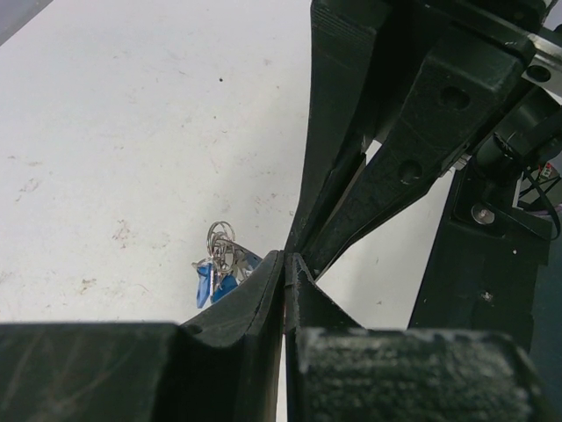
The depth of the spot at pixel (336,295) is 434 millimeters.
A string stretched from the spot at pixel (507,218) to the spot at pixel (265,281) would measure 462 millimeters.
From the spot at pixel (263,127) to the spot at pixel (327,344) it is 523 millimeters.
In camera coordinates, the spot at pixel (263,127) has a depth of 539 millimeters.
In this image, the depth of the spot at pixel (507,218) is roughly 467 millimeters.
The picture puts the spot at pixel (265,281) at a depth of 109 millimeters.
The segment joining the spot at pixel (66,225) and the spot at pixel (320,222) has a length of 414 millimeters.
